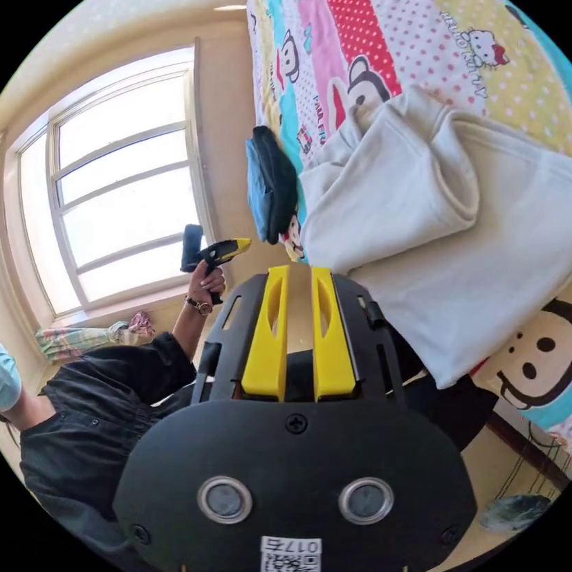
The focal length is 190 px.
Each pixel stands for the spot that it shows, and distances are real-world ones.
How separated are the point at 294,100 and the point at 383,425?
491 millimetres

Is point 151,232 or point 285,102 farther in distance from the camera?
point 151,232

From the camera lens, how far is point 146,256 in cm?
101.4

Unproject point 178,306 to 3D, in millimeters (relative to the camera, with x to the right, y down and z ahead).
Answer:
(-674, 137, 1112)

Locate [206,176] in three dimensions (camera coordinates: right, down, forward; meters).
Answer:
(-0.405, -0.539, 0.828)

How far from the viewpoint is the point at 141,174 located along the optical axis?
0.805m

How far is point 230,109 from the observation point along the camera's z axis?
673 mm

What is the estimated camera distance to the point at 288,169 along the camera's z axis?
0.437 m

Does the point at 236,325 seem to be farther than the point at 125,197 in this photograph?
No

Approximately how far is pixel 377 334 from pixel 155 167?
127.3 centimetres

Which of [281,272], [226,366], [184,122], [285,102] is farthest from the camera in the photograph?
[184,122]

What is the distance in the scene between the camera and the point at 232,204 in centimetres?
92.9

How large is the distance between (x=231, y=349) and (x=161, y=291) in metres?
1.219

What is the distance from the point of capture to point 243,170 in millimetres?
854

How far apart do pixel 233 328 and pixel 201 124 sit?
1072 mm

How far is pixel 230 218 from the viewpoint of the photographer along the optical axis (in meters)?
0.967

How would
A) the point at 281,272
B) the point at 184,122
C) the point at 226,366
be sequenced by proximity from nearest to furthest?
the point at 226,366
the point at 281,272
the point at 184,122

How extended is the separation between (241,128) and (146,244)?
2.810ft

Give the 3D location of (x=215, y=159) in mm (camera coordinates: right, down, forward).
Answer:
(-355, -616, 793)

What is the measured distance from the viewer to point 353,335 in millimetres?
75

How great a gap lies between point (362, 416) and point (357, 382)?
0.015 m

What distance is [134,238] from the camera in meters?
0.950

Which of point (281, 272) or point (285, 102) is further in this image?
point (285, 102)
